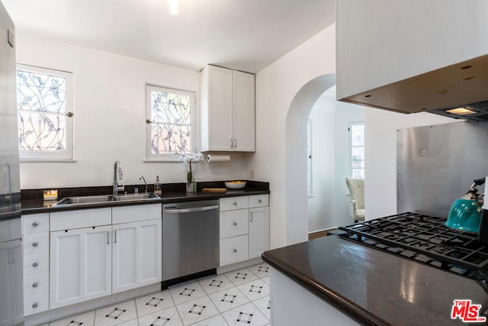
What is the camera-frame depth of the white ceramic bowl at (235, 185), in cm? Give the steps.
Edges: (225, 185), (246, 183)
Actual span across the view: about 28.4 cm
Apparent span = sqrt((246 - 225)^2 + (185 - 183)^2) = 21 px
Focal length: about 220 px
Distance from the camera = focal length * actual span / apparent span = 220 * 28.4 / 21 = 297.5 cm
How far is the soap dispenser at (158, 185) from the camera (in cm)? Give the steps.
Edges: (157, 175), (157, 195)
Actual span across the view: about 23.6 cm
Apparent span = 195 - 175 = 20 px
Distance from the camera = focal length * actual span / apparent span = 220 * 23.6 / 20 = 259.6 cm
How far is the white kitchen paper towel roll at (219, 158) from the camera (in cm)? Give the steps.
Edges: (206, 158), (230, 158)
Actual span across the view: about 32.0 cm
Apparent span = 230 - 206 = 24 px
Distance from the camera = focal length * actual span / apparent span = 220 * 32.0 / 24 = 293.3 cm
